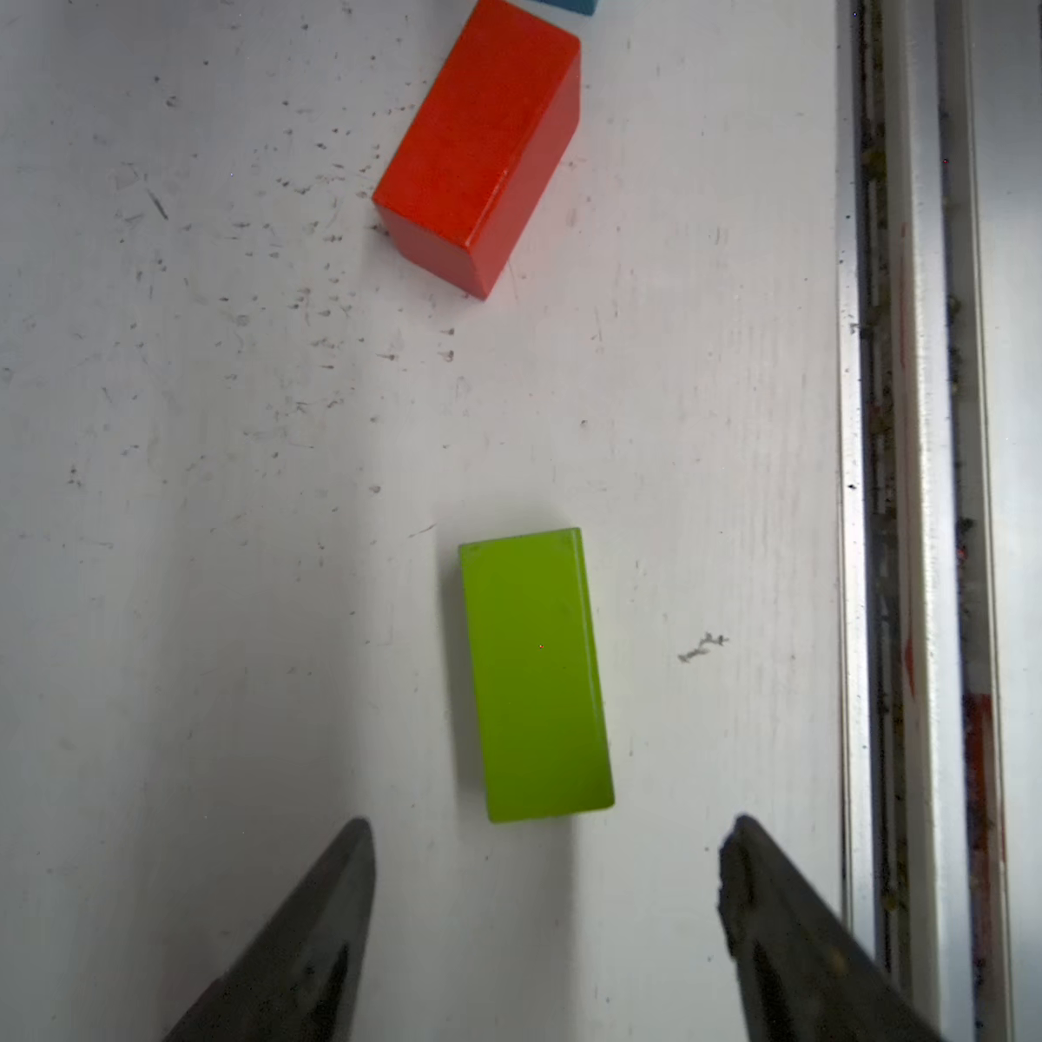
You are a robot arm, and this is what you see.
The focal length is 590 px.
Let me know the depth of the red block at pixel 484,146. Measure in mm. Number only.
148
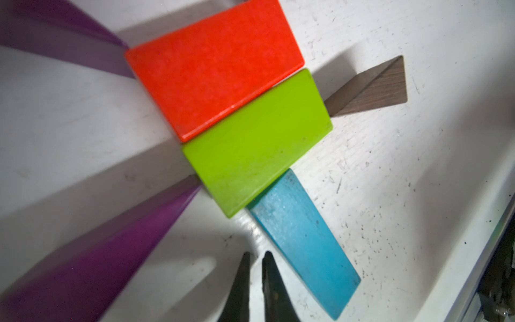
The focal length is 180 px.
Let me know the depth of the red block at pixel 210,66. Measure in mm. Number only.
61
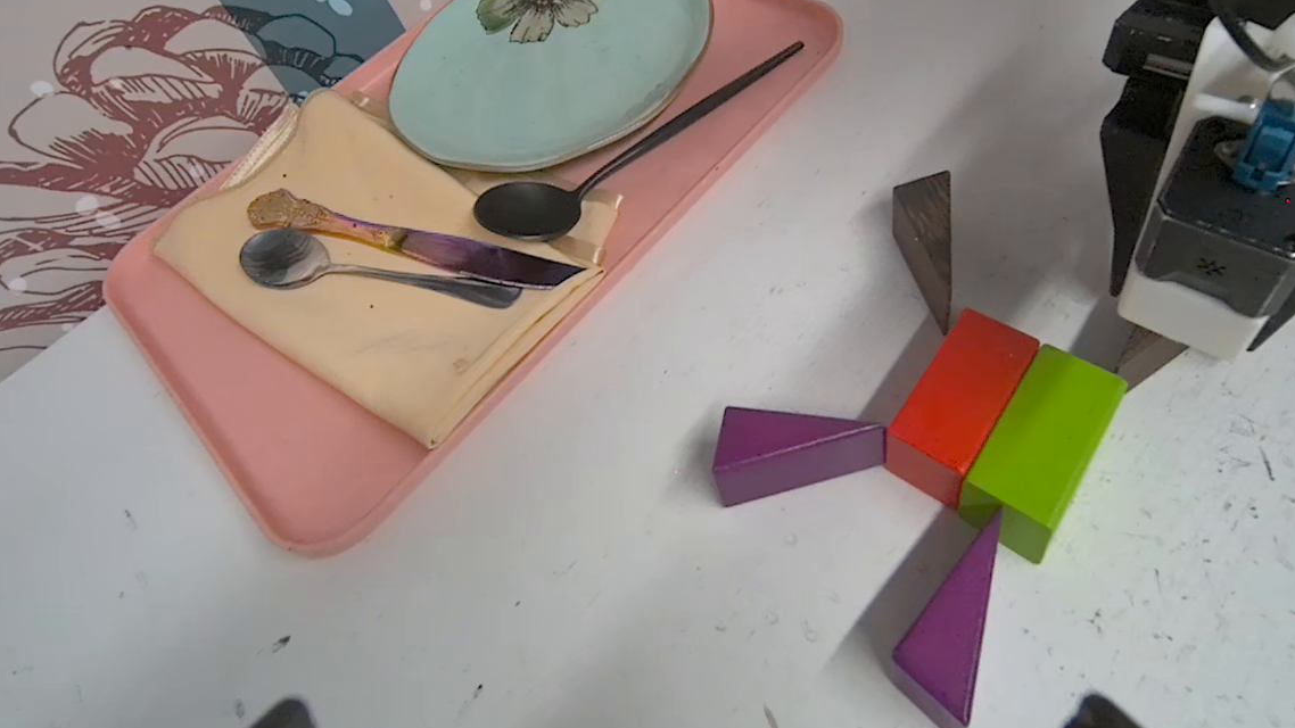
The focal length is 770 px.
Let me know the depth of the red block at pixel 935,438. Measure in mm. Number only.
265
